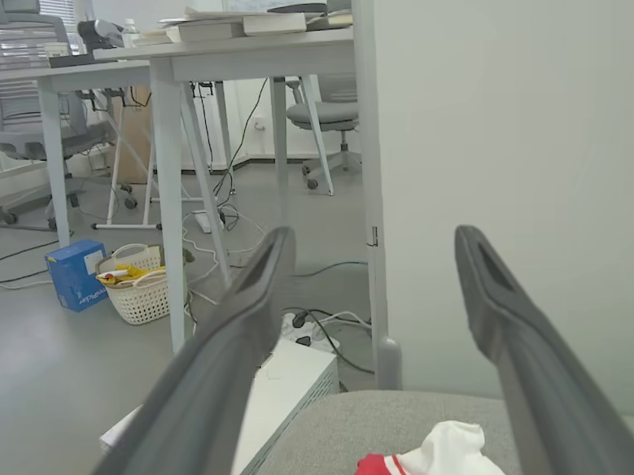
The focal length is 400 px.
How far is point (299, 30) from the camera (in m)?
0.636
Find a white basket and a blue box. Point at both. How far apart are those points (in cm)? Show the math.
White basket: pixel (140, 296), depth ≈ 117.6 cm
Blue box: pixel (75, 259), depth ≈ 127.6 cm
Offset across the image ≈ 29.0 cm
Depth offset = 127.6 - 117.6 = 10.0 cm
Total distance = sqrt(offset across the image^2 + depth offset^2) = sqrt(29.0^2 + 10.0^2) = 30.7 cm
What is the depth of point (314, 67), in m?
0.701
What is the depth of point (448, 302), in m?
0.632
